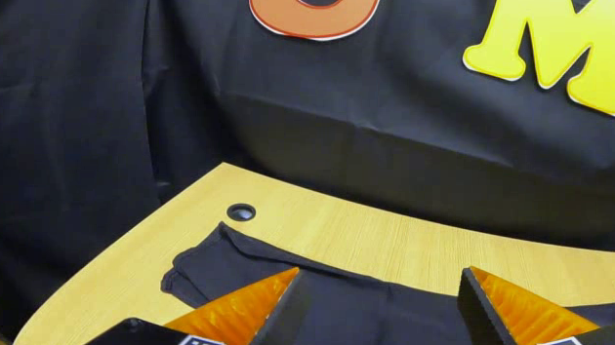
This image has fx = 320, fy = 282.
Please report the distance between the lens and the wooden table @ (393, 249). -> The camera is 52.4 cm from the wooden table @ (393, 249).
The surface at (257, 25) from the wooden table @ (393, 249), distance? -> Roughly 56.2 cm.
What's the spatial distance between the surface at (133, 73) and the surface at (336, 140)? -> That's roughly 55.1 cm.
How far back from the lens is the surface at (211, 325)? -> The camera is 10.0 cm from the surface at (211, 325).
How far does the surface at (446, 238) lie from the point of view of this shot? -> The depth is 56.0 cm.
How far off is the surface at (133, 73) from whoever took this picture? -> It's about 66.7 cm away.
